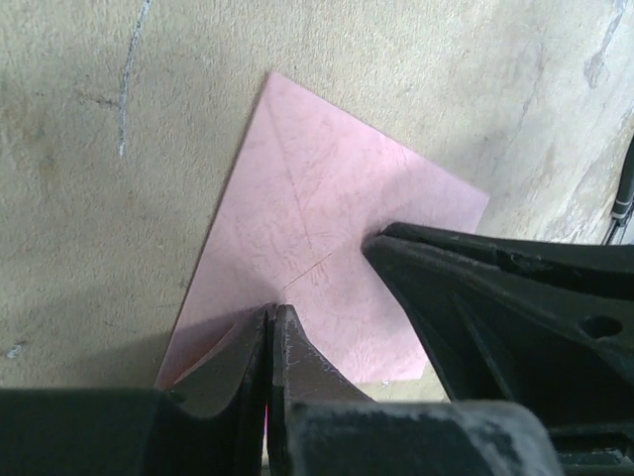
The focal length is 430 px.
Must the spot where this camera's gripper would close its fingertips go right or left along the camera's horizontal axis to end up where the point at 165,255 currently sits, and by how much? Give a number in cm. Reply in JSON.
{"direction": "left", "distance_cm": 2.7}

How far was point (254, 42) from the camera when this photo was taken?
109mm

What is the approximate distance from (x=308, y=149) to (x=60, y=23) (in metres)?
0.074

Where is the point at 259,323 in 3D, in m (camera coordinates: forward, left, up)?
(0.119, 0.016, -0.024)

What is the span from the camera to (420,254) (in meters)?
0.152

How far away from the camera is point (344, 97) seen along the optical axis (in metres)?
0.137

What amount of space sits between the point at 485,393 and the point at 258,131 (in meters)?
0.117

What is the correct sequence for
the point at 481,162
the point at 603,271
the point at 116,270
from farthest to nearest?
the point at 481,162 → the point at 603,271 → the point at 116,270

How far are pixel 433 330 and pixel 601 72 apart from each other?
229 mm

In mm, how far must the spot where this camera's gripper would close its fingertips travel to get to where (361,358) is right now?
78

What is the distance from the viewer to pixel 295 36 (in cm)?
11.7

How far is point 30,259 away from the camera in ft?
0.301

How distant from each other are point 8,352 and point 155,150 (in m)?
0.059

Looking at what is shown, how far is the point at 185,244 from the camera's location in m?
0.118

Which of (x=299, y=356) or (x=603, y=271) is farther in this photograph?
(x=603, y=271)

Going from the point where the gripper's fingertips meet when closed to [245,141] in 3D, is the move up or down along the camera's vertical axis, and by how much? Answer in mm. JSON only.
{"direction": "up", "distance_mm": 52}

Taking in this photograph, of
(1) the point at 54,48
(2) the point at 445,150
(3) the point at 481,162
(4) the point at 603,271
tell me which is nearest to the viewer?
(1) the point at 54,48

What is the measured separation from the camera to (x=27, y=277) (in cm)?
9.3

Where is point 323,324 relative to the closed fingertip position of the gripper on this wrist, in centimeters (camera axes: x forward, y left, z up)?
(2.8, -1.7, -1.0)

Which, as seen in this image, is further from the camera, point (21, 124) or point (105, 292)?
point (105, 292)

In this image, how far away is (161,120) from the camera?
3.96 inches

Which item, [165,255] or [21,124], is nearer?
[21,124]

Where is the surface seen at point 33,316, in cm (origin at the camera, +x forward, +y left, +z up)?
(9.7, 6.7, -1.9)

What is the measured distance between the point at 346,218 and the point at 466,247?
1.72 inches

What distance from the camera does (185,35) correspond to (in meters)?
0.097

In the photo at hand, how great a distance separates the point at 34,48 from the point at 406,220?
0.479 feet

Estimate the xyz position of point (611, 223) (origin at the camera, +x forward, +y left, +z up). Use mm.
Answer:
(465, -314, 15)
